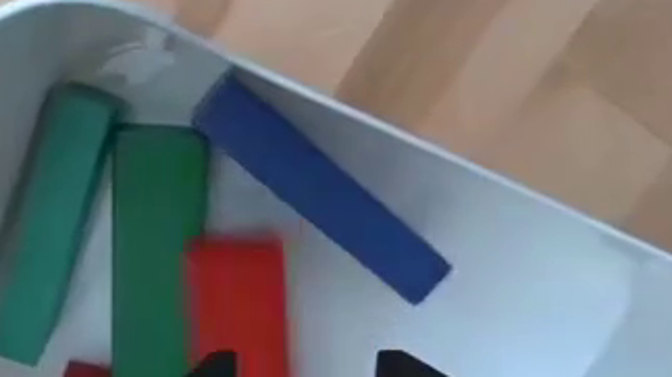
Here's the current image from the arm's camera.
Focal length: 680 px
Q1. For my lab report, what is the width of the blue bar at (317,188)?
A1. 0.014 m

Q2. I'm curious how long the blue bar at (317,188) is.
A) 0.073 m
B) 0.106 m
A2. A

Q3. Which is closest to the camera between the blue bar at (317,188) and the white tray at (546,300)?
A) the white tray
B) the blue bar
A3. B

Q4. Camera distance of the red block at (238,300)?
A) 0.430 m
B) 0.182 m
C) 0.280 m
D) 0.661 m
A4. B

